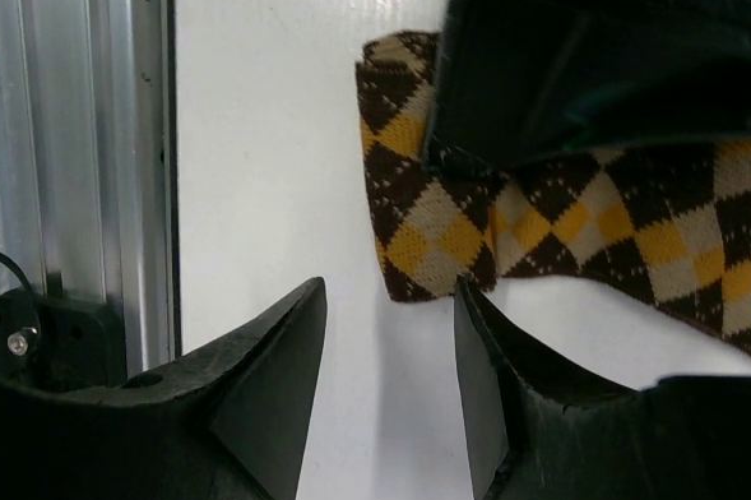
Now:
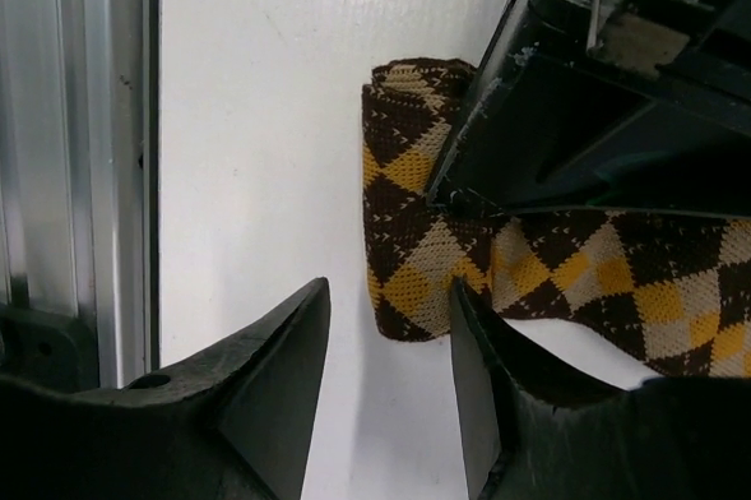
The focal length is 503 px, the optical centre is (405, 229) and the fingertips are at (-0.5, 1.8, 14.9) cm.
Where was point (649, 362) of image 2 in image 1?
[659, 306]
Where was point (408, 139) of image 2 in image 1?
[396, 104]
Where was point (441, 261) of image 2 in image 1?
[438, 218]
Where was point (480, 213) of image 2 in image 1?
[470, 172]
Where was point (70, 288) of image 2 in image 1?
[99, 278]
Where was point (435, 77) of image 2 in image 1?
[417, 44]
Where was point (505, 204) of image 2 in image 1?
[492, 160]
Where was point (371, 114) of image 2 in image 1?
[363, 86]
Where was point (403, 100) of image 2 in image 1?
[389, 68]
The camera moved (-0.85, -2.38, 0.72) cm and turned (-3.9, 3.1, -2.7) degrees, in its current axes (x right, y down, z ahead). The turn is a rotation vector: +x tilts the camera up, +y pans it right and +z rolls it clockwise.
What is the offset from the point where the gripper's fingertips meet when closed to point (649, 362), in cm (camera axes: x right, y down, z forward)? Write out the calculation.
In image 1: (659, 306)
Lens distortion: small
Without the rotation = (659, 306) rotated by (3.9, -3.1, 2.7) degrees = (621, 281)
Disparity in y = 281 − 362 = -81 px
Pixels from centre = 281 − 229 = 52 px
Depth = (focal length × move down − pixels from centre × move ahead) / disparity = (503 × (-2.38) − 52 × 0.72) / (-81) = (-1197.14 − 37.44) / (-81) = -1234.58 / (-81) = 15.2 cm
Right of the camera = (x − centre x) × depth / focal length = (649 − 405) × 15.2 / 503 = 7.4 cm
Down from the camera = (y − centre y) × depth / focal length = (362 − 229) × 15.2 / 503 = 4.0 cm
Offset = (right, down, depth) − fingertips = (7.4, 4.0, 15.2) − (-0.5, 1.8, 14.9) = (7.9, 2.2, 0.3) cm
Between the fingers? no
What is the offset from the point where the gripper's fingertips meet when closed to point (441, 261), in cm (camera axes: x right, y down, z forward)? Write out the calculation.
In image 1: (438, 218)
Lens distortion: small
Without the rotation = (438, 218) rotated by (3.9, -3.1, 2.7) degrees = (412, 185)
Disparity in y = 185 − 261 = -76 px
Pixels from centre = 185 − 229 = -44 px
Depth = (focal length × move down − pixels from centre × move ahead) / disparity = (503 × (-2.38) − (-44) × 0.72) / (-76) = (-1197.14 − (-31.68)) / (-76) = -1165.46 / (-76) = 15.3 cm
Right of the camera = (x − centre x) × depth / focal length = (441 − 405) × 15.3 / 503 = 1.1 cm
Down from the camera = (y − centre y) × depth / focal length = (261 − 229) × 15.3 / 503 = 1.0 cm
Offset = (right, down, depth) − fingertips = (1.1, 1.0, 15.3) − (-0.5, 1.8, 14.9) = (1.6, -0.8, 0.4) cm
Between the fingers? maybe
